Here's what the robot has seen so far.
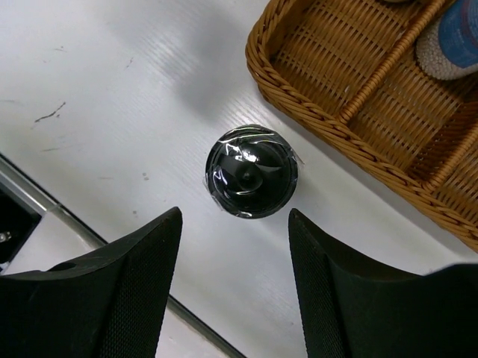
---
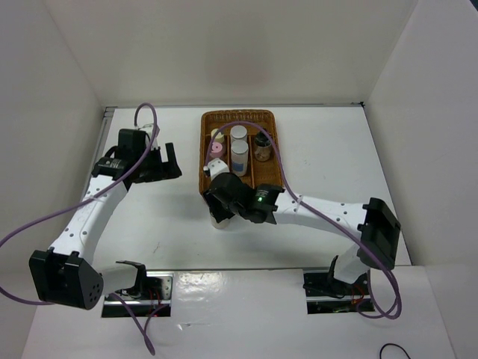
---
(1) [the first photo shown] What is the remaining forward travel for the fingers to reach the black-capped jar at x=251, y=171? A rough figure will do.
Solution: 4 centimetres
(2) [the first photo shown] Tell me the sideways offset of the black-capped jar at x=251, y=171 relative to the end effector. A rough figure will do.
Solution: right 1 centimetre
